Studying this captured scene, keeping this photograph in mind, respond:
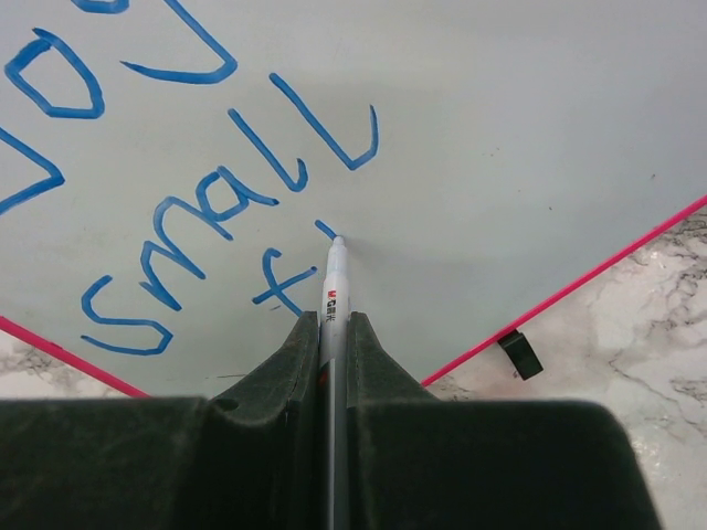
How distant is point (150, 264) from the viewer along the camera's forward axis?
0.174 metres

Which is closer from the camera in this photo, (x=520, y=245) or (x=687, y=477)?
(x=520, y=245)

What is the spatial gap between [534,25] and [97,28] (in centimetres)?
14.5

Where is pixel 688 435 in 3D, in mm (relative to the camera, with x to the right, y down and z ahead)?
(180, 91, 232)

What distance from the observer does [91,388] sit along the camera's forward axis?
0.344 m

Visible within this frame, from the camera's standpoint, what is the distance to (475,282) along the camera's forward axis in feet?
0.709

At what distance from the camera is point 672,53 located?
17.2cm

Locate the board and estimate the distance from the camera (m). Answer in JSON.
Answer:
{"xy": [497, 134], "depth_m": 0.174}

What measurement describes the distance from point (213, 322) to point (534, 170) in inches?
6.18

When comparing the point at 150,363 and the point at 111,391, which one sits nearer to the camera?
the point at 150,363

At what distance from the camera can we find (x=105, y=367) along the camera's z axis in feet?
0.645

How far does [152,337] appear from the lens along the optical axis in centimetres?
19.3

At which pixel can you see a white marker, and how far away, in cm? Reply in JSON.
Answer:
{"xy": [334, 287], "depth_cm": 15.5}

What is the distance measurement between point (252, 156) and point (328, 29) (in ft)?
0.166

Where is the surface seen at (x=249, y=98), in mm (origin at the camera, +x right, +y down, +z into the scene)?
(-37, -58, 148)

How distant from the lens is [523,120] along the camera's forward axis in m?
0.174

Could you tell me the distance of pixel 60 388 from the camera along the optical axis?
35.3 centimetres

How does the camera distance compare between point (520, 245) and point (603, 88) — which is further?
point (520, 245)

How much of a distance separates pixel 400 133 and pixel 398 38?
33mm
